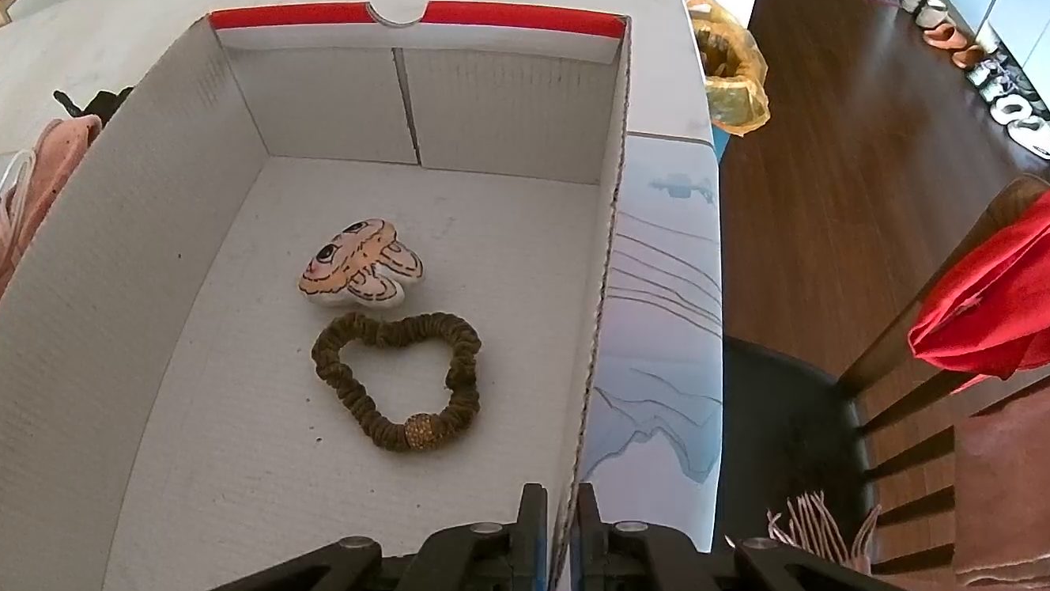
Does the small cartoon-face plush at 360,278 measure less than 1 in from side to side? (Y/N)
N

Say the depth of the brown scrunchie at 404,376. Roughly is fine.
That's 26 cm.

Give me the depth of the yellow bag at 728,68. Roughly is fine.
About 113 cm.

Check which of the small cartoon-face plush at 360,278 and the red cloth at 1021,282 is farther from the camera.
It's the red cloth.

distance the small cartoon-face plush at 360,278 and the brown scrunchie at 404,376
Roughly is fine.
About 5 cm, straight-line.

